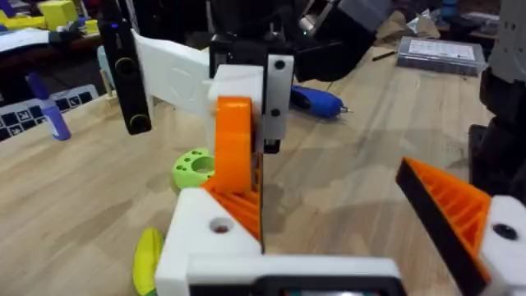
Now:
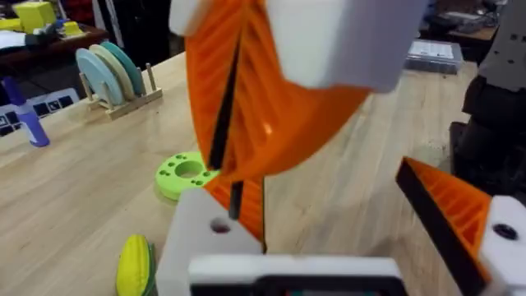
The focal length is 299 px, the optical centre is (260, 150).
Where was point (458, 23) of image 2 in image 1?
[480, 24]
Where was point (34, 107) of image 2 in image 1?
[56, 102]
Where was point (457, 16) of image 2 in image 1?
[479, 16]
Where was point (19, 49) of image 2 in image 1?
[42, 46]
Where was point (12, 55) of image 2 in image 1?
[36, 52]
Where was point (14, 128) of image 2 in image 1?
[36, 122]
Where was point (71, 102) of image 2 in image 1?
[91, 98]
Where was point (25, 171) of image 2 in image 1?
[48, 163]
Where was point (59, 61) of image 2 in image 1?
[80, 58]
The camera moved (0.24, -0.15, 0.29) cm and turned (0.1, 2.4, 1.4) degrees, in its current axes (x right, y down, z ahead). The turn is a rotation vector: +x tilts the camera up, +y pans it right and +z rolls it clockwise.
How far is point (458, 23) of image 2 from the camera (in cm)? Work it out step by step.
Match in image 1: (480, 24)
Lens distortion: small
Without the rotation = (480, 24) rotated by (-0.1, -2.4, -1.4) degrees = (458, 23)
Parallax in x = 458 - 458 = 0 px, too small to triangulate
Estimated depth ≈ 168.7 cm
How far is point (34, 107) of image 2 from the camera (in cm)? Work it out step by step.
Match in image 1: (56, 102)
Lens distortion: small
Without the rotation = (56, 102) rotated by (-0.1, -2.4, -1.4) degrees = (36, 106)
Parallax in x = 36 - 34 = 2 px, too small to triangulate
Estimated depth ≈ 134.9 cm
